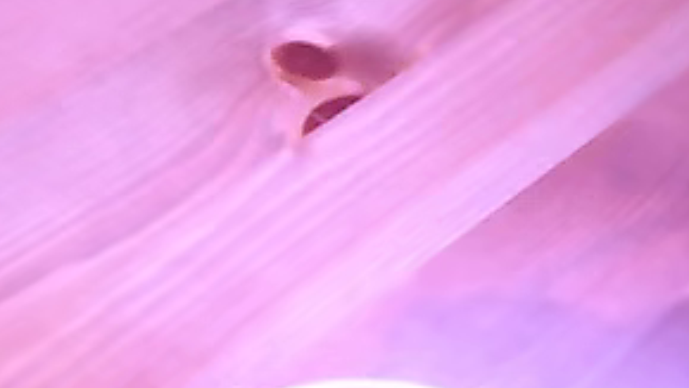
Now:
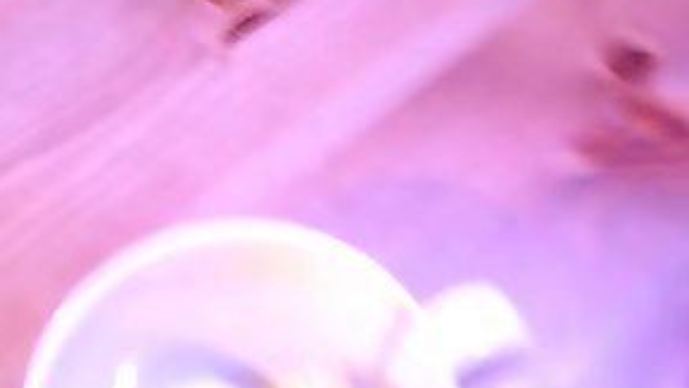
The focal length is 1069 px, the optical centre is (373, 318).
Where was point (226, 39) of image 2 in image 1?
[305, 126]
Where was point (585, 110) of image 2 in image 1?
out of view
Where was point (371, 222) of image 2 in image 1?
[476, 351]
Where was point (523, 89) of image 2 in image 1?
[653, 195]
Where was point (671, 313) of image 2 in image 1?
out of view
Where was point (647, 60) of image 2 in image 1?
out of view
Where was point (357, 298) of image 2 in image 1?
out of view
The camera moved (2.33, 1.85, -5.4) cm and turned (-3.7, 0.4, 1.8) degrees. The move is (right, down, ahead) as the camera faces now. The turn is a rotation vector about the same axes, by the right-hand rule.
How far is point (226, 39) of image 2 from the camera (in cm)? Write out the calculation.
Same point in image 1: (305, 126)
Lens distortion: small
Corrected for the turn = (305, 126) rotated by (3.7, -0.4, -1.8) degrees = (289, 56)
Disparity in x = 289 - 226 = 63 px
Pixels from centre = 289 - 373 = -84 px
Depth = (focal length * move right - pixels from centre * move ahead) / disparity = (1069 * 2.33 - (-84) * (-5.4)) / 63 = (2490.77 - 453.6) / 63 = 2037.17 / 63 = 32.3 cm
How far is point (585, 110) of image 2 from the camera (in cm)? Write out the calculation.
Same point in image 1: out of view, so can't triangulate
Estimated depth ≈ 33.3 cm
